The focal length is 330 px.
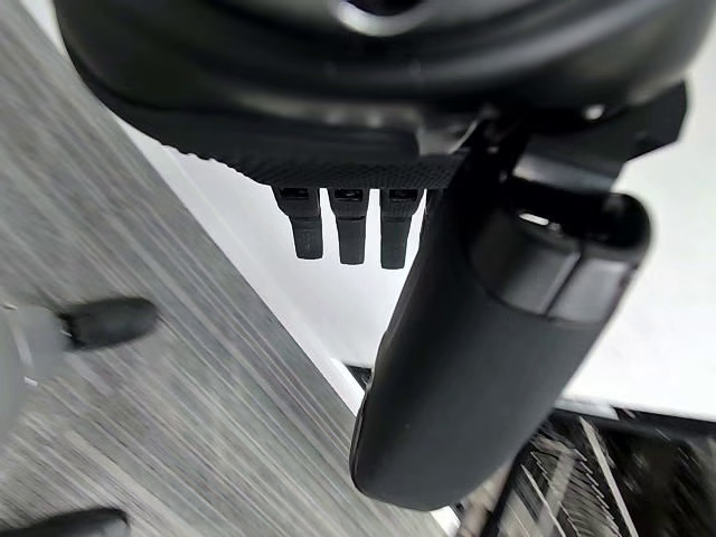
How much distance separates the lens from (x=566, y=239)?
0.04 metres

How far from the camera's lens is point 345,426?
29.63 inches

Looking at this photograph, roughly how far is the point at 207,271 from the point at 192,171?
0.18 metres

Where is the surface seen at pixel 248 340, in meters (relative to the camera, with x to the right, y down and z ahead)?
(-0.239, 0.106, 0.636)

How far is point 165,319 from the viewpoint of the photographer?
0.56m

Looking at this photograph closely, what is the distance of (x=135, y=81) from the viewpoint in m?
0.04

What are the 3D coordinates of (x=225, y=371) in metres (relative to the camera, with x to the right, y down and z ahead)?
(-0.271, 0.158, 0.607)

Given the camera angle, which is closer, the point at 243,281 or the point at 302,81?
the point at 302,81

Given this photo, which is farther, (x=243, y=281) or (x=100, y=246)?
(x=243, y=281)

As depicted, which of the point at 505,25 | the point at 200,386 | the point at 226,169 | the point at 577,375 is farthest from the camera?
the point at 200,386

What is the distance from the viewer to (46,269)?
0.47 meters

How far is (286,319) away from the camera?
0.65m

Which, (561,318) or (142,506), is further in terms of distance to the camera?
(142,506)

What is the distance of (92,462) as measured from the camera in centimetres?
48.7

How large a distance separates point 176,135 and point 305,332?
0.60 m

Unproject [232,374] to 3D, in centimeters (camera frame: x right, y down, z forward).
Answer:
(-26.1, 16.4, 61.3)

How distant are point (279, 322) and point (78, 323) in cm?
30.5

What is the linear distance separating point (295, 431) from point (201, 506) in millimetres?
192

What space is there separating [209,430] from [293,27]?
0.67 m

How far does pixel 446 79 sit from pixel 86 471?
68.4cm

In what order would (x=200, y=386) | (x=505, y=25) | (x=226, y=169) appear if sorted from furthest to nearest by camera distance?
(x=200, y=386)
(x=226, y=169)
(x=505, y=25)

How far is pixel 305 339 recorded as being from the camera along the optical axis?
65.4 cm

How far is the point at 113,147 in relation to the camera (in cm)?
52.6
